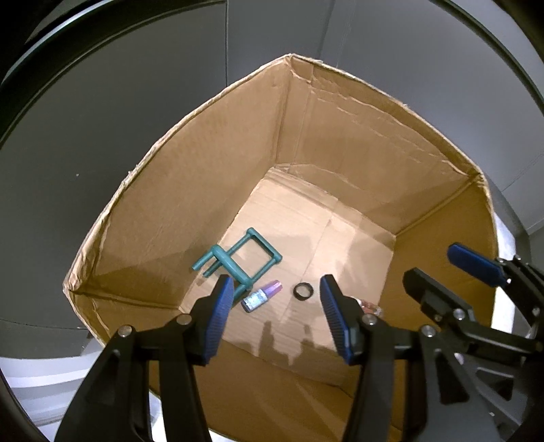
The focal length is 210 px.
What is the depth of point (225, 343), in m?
0.231
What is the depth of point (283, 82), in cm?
19.8
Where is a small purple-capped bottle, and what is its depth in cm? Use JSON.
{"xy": [260, 298], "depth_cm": 25.7}
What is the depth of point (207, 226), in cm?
23.1
